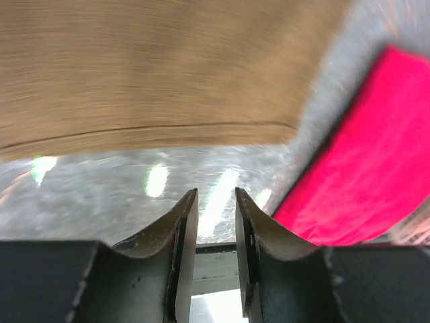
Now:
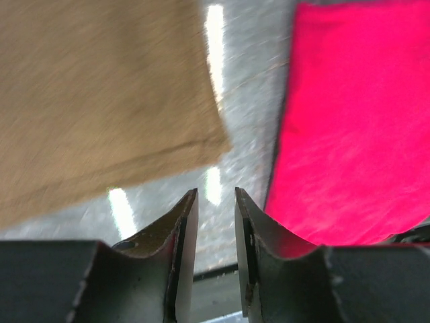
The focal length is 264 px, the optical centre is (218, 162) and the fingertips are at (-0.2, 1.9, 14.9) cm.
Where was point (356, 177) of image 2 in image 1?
[365, 184]
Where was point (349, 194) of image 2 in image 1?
[353, 198]
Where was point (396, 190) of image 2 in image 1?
[381, 202]
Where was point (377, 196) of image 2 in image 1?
[367, 204]
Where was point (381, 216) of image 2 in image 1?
[362, 221]
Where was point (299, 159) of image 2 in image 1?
[341, 158]
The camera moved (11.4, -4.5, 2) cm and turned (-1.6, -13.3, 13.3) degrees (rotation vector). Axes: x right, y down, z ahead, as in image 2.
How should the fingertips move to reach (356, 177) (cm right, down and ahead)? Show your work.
In image 1: (365, 184)
Lens distortion: small
Corrected for the turn = (365, 184) rotated by (1.6, 13.3, -13.3) degrees = (459, 131)
Parallax in x = 459 − 356 = 103 px
Pixels from centre = 459 − 218 = 241 px
Depth = (focal length × move right − pixels from centre × move ahead) / parallax = (264 × 11.4 − 241 × 2) / 103 = (3009.6 − 482) / 103 = 2527.6 / 103 = 24.5 cm
Right of the camera = (x − centre x) × depth / focal length = (356 − 218) × 24.5 / 264 = 12.8 cm
Down from the camera = (y − centre y) × depth / focal length = (177 − 162) × 24.5 / 264 = 1.4 cm
From the fingertips = (right, down, depth) − fingertips = (12.8, 1.4, 24.5) − (-0.2, 1.9, 14.9) = (13.0, -0.5, 9.6) cm
Between the fingers? no
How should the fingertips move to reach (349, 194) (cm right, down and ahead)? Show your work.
In image 1: (353, 198)
Lens distortion: small
Corrected for the turn = (353, 198) rotated by (1.6, 13.3, -13.3) degrees = (447, 151)
Parallax in x = 447 − 349 = 98 px
Pixels from centre = 447 − 218 = 229 px
Depth = (focal length × move right − pixels from centre × move ahead) / parallax = (264 × 11.4 − 229 × 2) / 98 = (3009.6 − 458) / 98 = 2551.6 / 98 = 26.0 cm
Right of the camera = (x − centre x) × depth / focal length = (349 − 218) × 26.0 / 264 = 12.9 cm
Down from the camera = (y − centre y) × depth / focal length = (194 − 162) × 26.0 / 264 = 3.2 cm
From the fingertips = (right, down, depth) − fingertips = (12.9, 3.2, 26.0) − (-0.2, 1.9, 14.9) = (13.1, 1.3, 11.1) cm
Between the fingers? no
